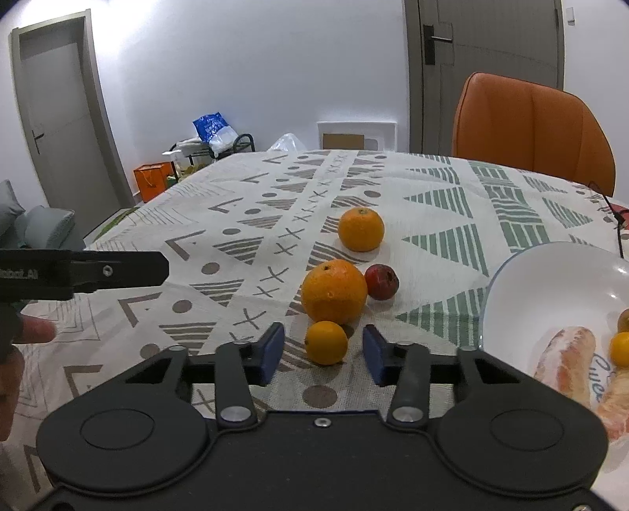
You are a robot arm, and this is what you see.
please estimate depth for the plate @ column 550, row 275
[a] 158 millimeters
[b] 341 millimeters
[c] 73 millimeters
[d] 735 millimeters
a

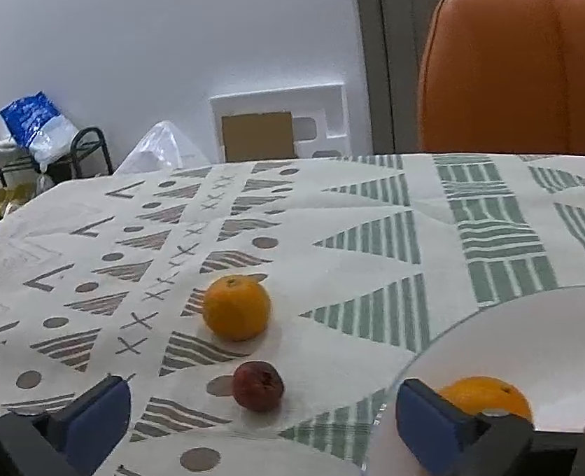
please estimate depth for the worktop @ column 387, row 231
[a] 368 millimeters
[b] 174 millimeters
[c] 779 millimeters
a

